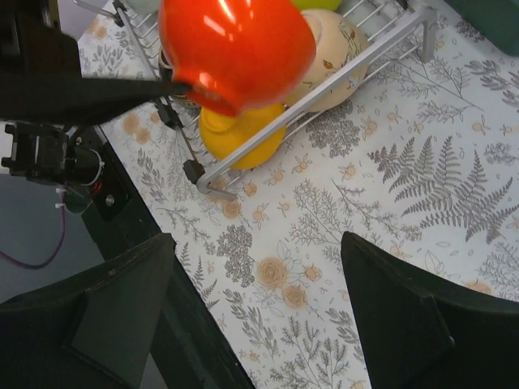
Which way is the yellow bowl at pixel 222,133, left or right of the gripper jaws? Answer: left
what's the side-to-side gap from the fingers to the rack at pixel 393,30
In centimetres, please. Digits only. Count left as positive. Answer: -12.4
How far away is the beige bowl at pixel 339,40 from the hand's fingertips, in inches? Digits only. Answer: 9.8
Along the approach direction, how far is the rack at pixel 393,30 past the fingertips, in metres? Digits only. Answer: 0.226
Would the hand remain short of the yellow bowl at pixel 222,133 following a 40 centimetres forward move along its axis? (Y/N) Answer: N.
